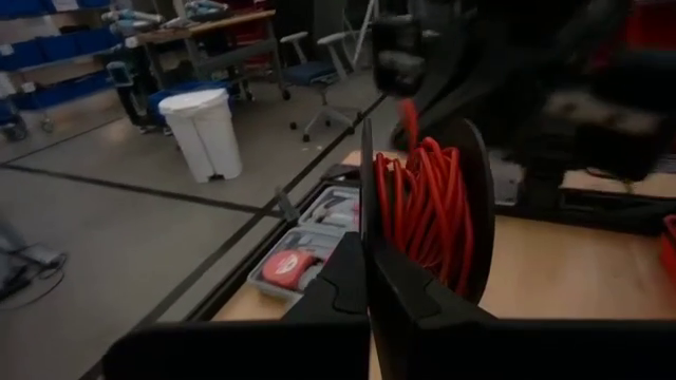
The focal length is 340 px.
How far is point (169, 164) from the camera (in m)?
2.95
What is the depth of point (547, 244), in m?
0.47
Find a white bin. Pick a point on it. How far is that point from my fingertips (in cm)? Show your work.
Where the fingertips would meet: at (371, 252), depth ~ 11.0 cm
White bin: at (195, 111), depth ~ 223.3 cm
Forward = object depth - fingertip depth = 223.3 - 11.0 = 212.3 cm
Right of the fingertips ~ -95.6 cm
Down from the fingertips ~ -55.5 cm
Straight-line distance = sqrt(forward**2 + right**2 + down**2) = sqrt(212.3**2 + (-95.6)**2 + (-55.5)**2) = 239.4 cm
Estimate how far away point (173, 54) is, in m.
3.35
